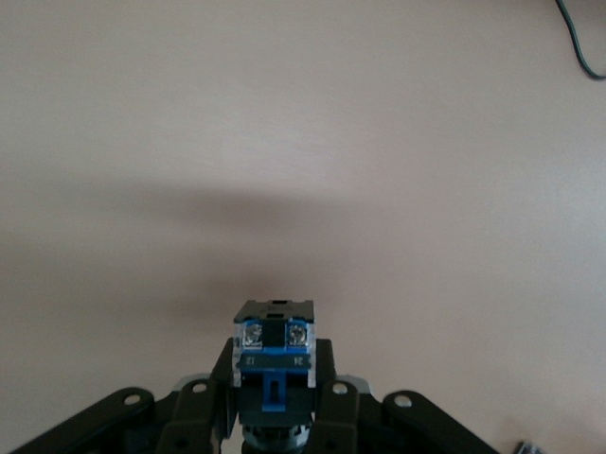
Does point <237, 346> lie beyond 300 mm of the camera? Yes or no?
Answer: no
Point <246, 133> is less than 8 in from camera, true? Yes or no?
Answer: no
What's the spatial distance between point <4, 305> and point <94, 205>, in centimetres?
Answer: roughly 12.8 cm
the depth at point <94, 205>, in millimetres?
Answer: roughly 337 mm
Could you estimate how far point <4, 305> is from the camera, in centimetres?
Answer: roughly 34.0 cm
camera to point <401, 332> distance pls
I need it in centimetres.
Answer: roughly 39.5 cm
